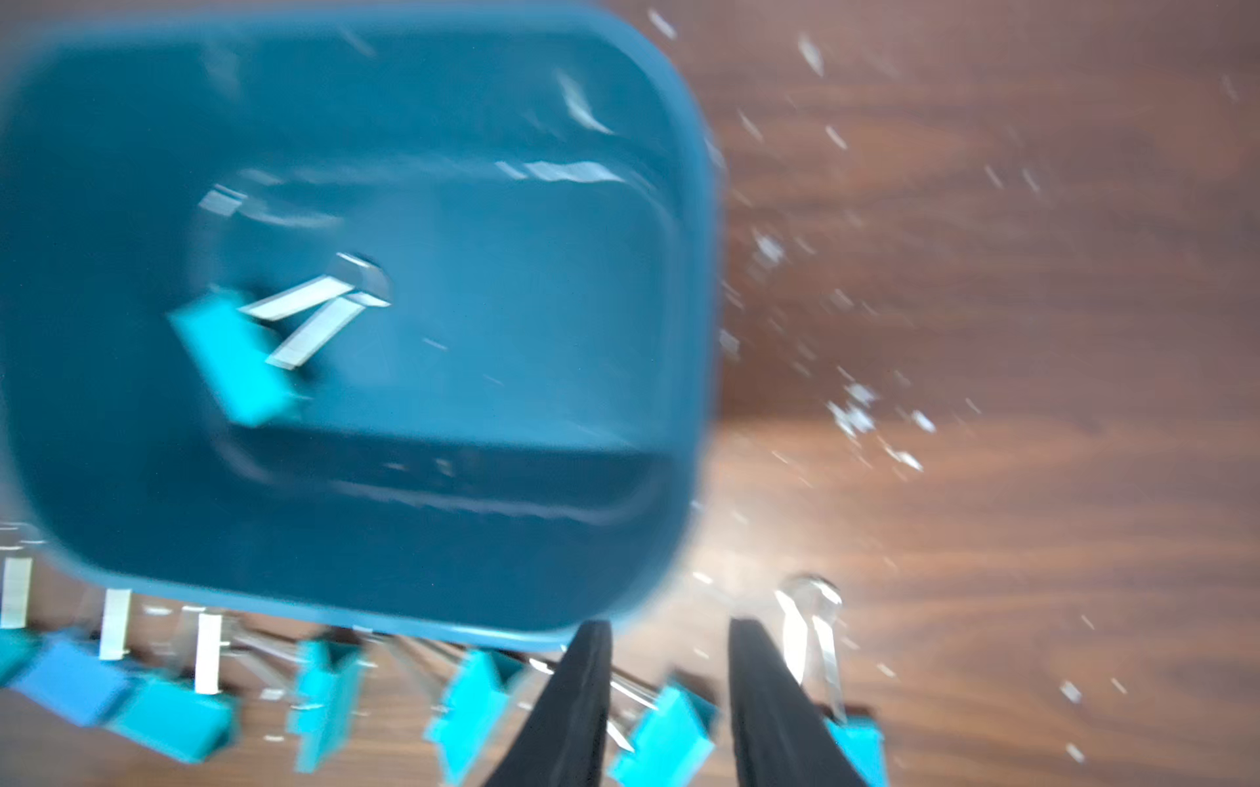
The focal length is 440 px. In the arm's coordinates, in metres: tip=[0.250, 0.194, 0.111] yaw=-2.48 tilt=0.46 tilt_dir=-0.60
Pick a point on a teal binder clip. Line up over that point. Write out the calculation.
Teal binder clip: at (807, 591)
Going straight down, the gripper lands at: (674, 587)
Gap right in the picture ≈ 0.050 m
Gap up in the picture ≈ -0.026 m
Picture right, in the arm's axes = (cos(yaw), sin(yaw)) = (cos(-2.48), sin(-2.48)) = (-0.789, -0.614)
Picture up, in the arm's axes = (-sin(yaw), cos(yaw)) = (0.614, -0.789)
Move = gap right * picture right + gap up * picture up = 0.050 * (-0.789, -0.614) + (-0.026) * (0.614, -0.789) = (-0.055, -0.010) m
Target = tip + move = (0.250, 0.194) + (-0.055, -0.010) = (0.195, 0.184) m
Length of the move = sqrt((-0.055)^2 + (-0.010)^2) = 0.056 m
Lined up before the move (within 0.02 m)? 0.056 >= 0.02, so no
